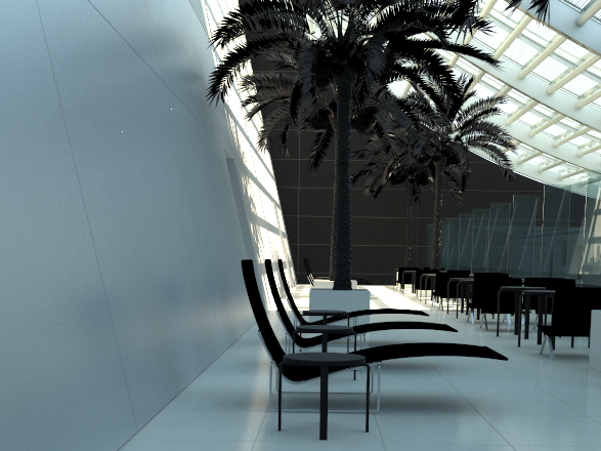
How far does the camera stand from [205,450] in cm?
531

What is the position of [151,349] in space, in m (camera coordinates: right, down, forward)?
(-1.15, 0.95, 6.85)

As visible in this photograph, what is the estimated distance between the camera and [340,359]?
5.83 m

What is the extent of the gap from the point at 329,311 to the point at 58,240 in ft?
20.9

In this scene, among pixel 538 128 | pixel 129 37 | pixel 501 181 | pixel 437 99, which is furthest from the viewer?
pixel 501 181

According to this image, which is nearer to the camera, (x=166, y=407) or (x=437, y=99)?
(x=166, y=407)

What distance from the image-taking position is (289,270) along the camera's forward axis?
34.9m

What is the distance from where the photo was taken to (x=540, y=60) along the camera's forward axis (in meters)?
24.8

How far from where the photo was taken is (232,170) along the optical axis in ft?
62.9

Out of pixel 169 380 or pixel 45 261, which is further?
pixel 169 380

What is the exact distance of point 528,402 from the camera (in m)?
7.31

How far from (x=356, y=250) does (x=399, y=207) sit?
266cm

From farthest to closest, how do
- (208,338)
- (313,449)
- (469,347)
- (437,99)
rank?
(437,99) → (208,338) → (469,347) → (313,449)

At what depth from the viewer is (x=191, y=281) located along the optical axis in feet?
31.7

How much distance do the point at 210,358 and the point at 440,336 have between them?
4992 mm

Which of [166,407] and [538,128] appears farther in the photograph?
[538,128]

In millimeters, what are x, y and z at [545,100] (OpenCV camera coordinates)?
(7257, -3627, 27174)

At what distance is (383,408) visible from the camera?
22.7ft

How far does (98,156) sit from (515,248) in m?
15.0

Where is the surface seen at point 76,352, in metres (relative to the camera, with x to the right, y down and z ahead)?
(-1.24, 0.70, 4.93)

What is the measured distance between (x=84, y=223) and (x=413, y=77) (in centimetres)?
1117

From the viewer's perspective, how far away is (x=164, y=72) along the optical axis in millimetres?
11268

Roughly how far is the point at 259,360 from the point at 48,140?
520 cm
